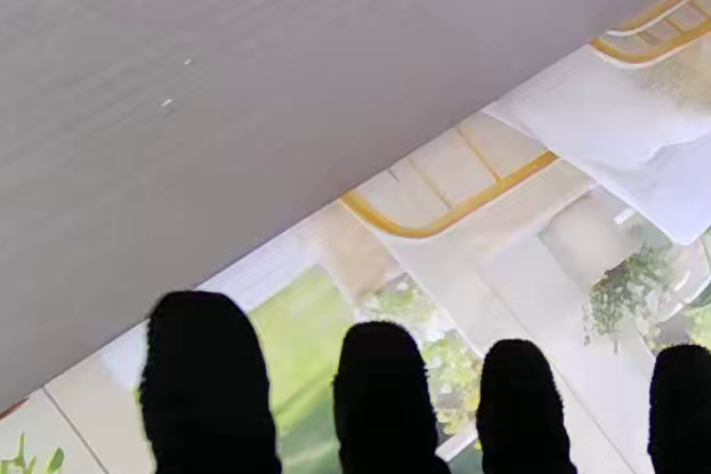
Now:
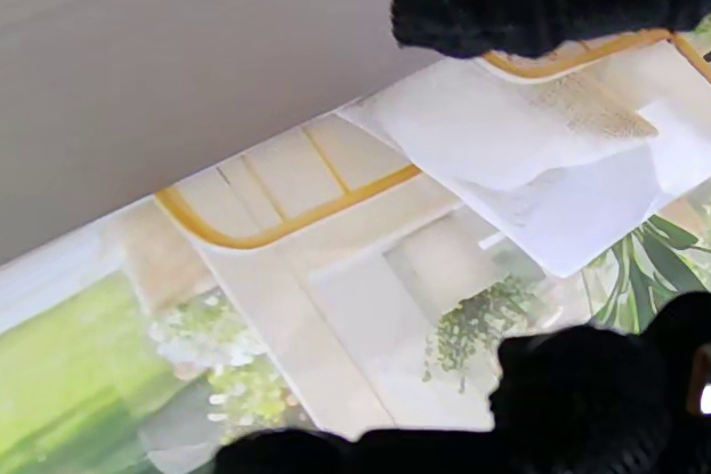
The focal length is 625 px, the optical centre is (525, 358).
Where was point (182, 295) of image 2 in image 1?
[375, 283]
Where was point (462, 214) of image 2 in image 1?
[597, 193]
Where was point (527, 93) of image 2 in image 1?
[637, 77]
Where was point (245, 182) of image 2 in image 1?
[413, 178]
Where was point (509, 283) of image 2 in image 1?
[643, 253]
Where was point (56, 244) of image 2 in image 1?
[268, 245]
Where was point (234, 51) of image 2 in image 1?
[449, 62]
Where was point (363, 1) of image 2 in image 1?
[543, 8]
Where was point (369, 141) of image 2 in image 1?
[510, 132]
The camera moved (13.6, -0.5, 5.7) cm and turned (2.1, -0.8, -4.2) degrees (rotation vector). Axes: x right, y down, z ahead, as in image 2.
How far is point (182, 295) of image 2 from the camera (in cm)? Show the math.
Match in image 1: (375, 283)
Lens distortion: small
Corrected for the turn = (375, 283) rotated by (-2.1, 0.8, 4.2) degrees = (390, 296)
Parallax in x = 390 - 182 = 208 px
Pixels from centre = 390 - 525 = -135 px
Depth = (focal length × move right - pixels from centre × move ahead) / parallax = (625 × 13.6 - (-135) × 5.7) / 208 = (8500 - (-769.5)) / 208 = 9269.5 / 208 = 44.6 cm
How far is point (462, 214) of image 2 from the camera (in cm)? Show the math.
Match in image 1: (597, 193)
Lens distortion: small
Corrected for the turn = (597, 193) rotated by (-2.1, 0.8, 4.2) degrees = (616, 223)
Parallax in x = 616 - 462 = 154 px
Pixels from centre = 616 - 525 = 91 px
Depth = (focal length × move right - pixels from centre × move ahead) / parallax = (625 × 13.6 - 91 × 5.7) / 154 = (8500 - 518.7) / 154 = 7981.3 / 154 = 51.8 cm
